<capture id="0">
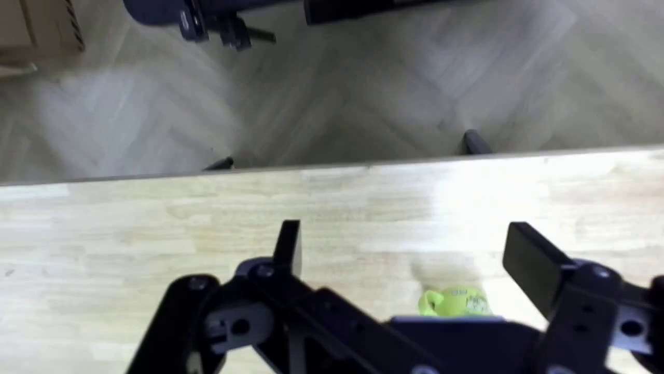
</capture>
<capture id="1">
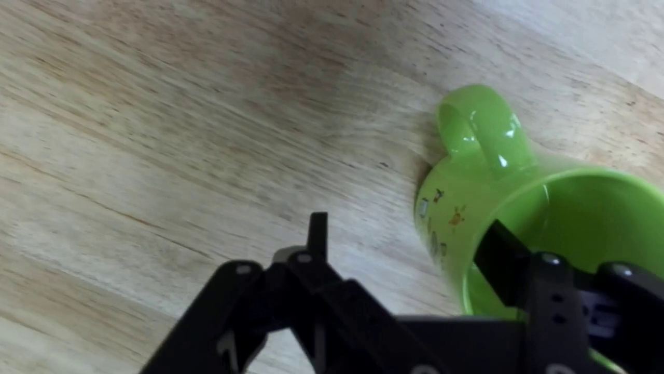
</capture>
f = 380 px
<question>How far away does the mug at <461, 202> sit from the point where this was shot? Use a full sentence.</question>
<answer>By my estimate, the mug at <461, 202> is 16.2 centimetres from the camera.</answer>
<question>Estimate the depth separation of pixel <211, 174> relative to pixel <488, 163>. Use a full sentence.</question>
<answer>Pixel <211, 174> is more remote from the camera than pixel <488, 163> by 8.3 centimetres.</answer>
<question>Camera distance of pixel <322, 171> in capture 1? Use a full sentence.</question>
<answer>The camera sees pixel <322, 171> in capture 1 at a depth of 23.1 centimetres.</answer>
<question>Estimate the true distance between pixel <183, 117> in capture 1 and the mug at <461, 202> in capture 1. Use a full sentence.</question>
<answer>A straight line from pixel <183, 117> in capture 1 to the mug at <461, 202> in capture 1 would be 16.4 centimetres long.</answer>
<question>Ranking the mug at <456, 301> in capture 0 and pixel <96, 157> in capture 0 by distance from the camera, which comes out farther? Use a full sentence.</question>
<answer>Measured from the camera, the farther of the mug at <456, 301> in capture 0 and pixel <96, 157> in capture 0 is pixel <96, 157> in capture 0.</answer>
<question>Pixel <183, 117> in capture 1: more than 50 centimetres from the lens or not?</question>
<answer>Nope.</answer>
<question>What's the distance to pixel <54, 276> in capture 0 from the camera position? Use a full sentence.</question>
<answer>The camera sees pixel <54, 276> in capture 0 at a depth of 73.5 centimetres.</answer>
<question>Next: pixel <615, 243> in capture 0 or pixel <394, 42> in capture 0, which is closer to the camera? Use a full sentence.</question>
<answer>Pixel <615, 243> in capture 0 and pixel <394, 42> in capture 0 differ in depth, and the closer of them is pixel <615, 243> in capture 0.</answer>
